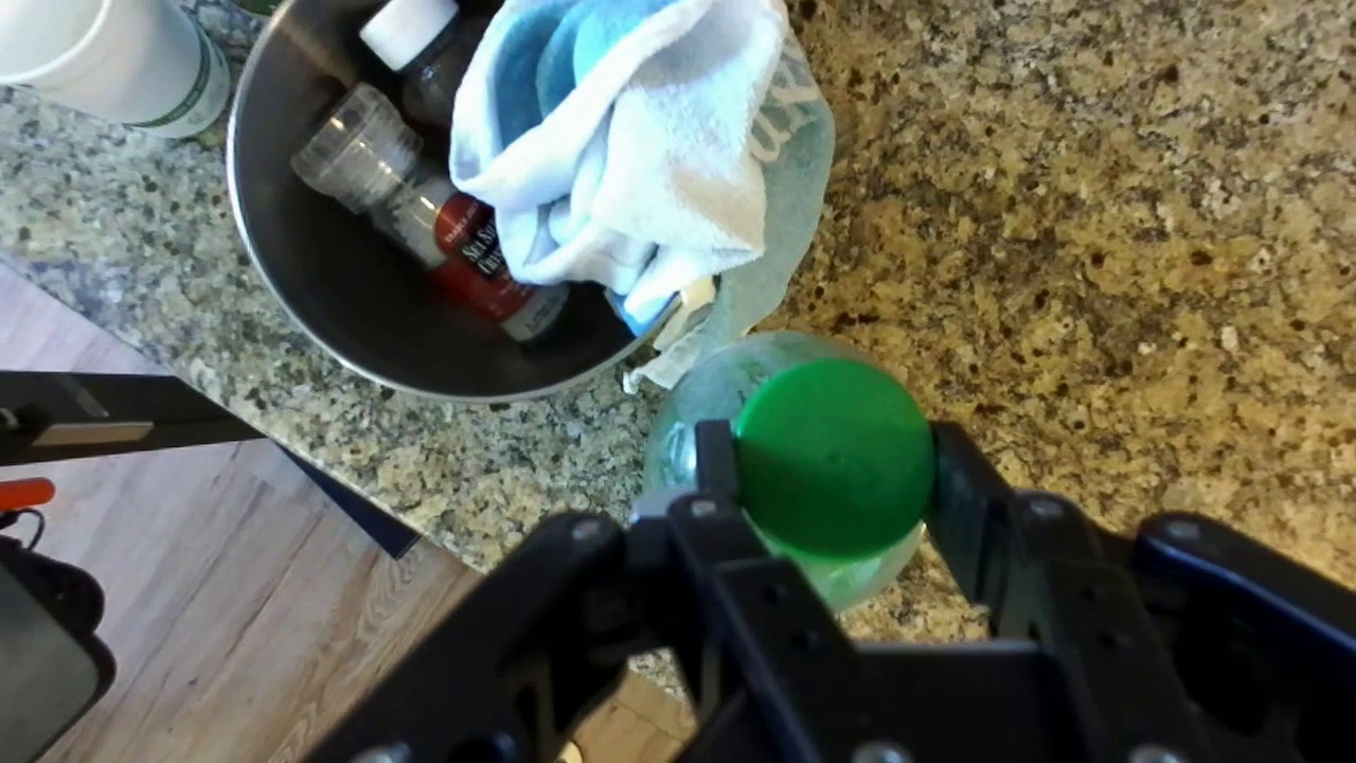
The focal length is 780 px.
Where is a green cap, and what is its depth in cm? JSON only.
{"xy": [835, 462], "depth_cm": 15.4}
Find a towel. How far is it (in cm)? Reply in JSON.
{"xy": [642, 123], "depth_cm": 26.3}
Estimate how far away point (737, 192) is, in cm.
26.8
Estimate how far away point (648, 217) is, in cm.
27.4
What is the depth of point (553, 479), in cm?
42.5
